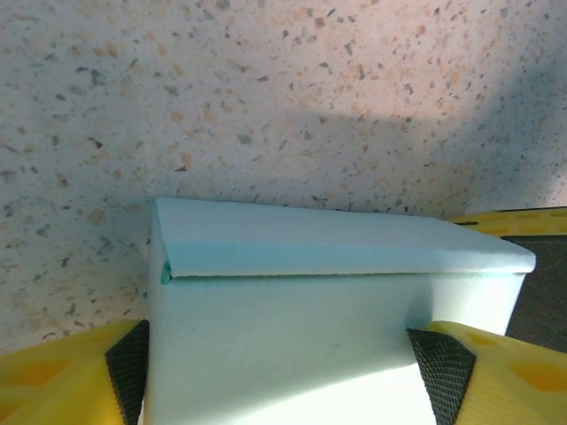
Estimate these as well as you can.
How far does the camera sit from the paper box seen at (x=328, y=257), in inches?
3 in
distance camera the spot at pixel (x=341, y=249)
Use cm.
8 cm
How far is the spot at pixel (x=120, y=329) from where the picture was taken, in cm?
8 cm
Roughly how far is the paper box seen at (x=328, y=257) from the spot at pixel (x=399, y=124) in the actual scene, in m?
0.07 m
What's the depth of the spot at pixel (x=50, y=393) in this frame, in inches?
2 in
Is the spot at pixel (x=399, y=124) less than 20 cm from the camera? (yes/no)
Yes
